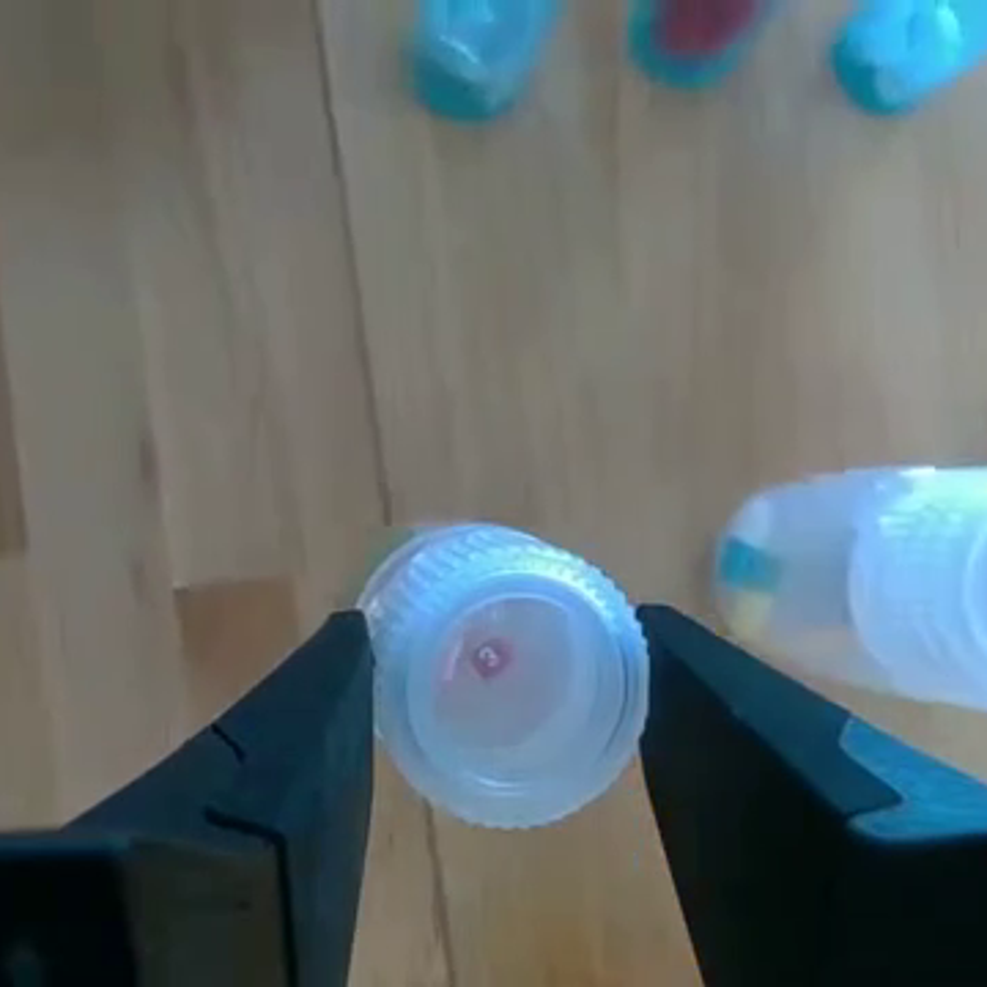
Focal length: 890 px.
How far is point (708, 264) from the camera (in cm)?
16.6
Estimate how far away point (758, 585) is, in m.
0.150
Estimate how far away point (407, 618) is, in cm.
10.3
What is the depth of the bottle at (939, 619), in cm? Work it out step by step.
Real span ≈ 3.0 cm
Opposite edges: (939, 470), (939, 700)
Span in the image = 700 - 470 = 230 px
Depth = focal length * real span / span in the image = 890 * 3.0 / 230 = 11.6 cm
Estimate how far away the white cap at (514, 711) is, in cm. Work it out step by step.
Real span ≈ 3.5 cm
Opposite edges: (490, 527), (529, 823)
Span in the image = sqrt((529 - 490)^2 + (823 - 527)^2) = 299 px
Depth = focal length * real span / span in the image = 890 * 3.5 / 299 = 10.4 cm
